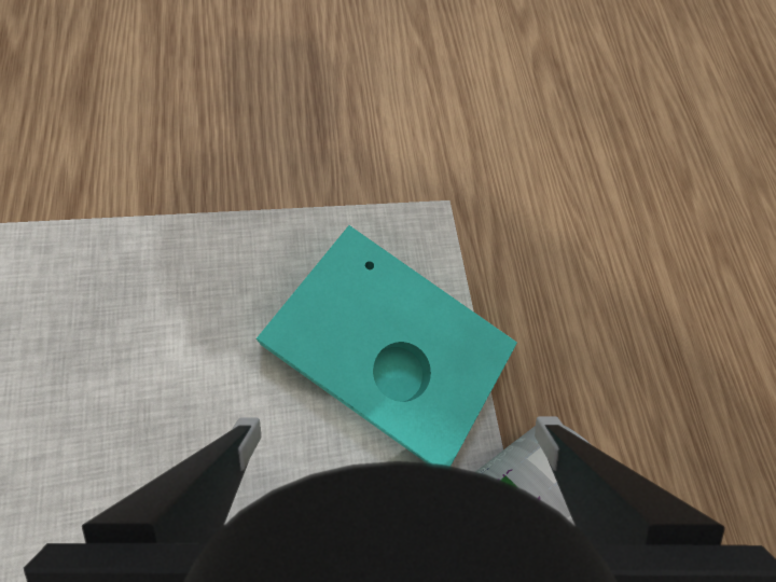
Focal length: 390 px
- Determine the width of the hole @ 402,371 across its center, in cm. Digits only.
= 2.8
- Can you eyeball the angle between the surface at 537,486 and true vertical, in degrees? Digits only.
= 52
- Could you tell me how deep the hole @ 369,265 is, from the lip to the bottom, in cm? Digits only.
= 0.8
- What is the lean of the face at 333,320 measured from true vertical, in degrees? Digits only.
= 90
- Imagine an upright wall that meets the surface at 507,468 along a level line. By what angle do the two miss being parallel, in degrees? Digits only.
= 21
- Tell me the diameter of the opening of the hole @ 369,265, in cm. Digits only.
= 0.5
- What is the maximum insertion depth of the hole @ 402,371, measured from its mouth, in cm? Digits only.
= 1.6
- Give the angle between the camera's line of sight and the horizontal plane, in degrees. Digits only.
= 70
